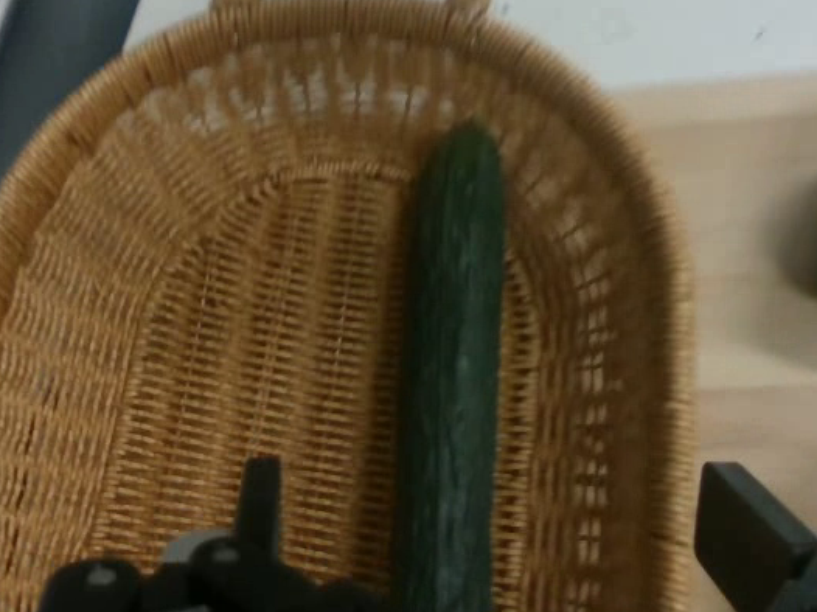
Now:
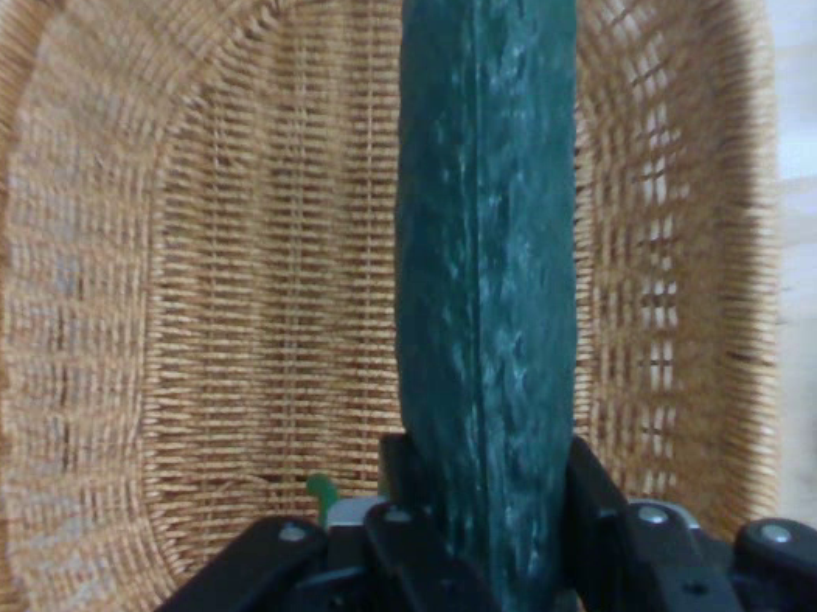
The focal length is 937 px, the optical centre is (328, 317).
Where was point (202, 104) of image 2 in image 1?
[199, 251]
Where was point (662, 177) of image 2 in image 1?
[599, 370]
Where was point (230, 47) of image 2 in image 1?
[232, 208]
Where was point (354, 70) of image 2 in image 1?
[339, 242]
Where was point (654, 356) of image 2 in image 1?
[584, 531]
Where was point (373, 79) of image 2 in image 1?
[354, 252]
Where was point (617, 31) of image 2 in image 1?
[568, 242]
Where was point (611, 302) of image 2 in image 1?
[548, 475]
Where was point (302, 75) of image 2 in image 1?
[291, 239]
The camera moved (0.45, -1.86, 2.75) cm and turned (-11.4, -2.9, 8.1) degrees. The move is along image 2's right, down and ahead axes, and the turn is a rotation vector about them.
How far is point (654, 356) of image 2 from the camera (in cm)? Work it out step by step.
Match in image 1: (584, 531)
Lens distortion: small
With the camera's turn undone = (584, 531) rotated by (11.4, 2.9, -8.1) degrees = (644, 302)
Parallax in y = 302 − 356 = -54 px
Pixels from centre = 302 − 317 = -15 px
Depth = (focal length × move down − pixels from centre × move ahead) ÷ parallax = (937 × (-1.86) − (-15) × 2.75) ÷ (-54) = (-1742.82 − (-41.25)) ÷ (-54) = -1701.57 ÷ (-54) = 31.5 cm
